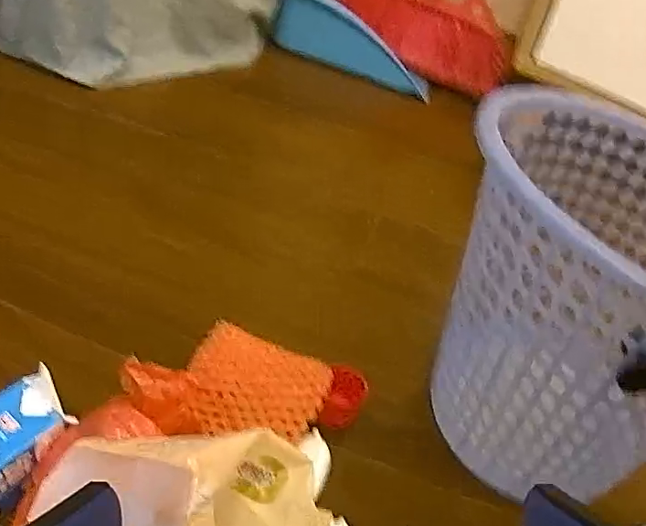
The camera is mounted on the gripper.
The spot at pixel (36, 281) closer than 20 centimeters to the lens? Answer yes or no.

No

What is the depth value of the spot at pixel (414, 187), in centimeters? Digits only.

73.0

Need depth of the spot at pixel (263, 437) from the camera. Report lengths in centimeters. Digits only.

28.7

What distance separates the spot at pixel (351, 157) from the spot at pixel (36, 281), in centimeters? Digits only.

37.8

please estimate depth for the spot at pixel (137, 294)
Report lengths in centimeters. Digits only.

50.7

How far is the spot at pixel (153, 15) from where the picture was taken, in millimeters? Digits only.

769

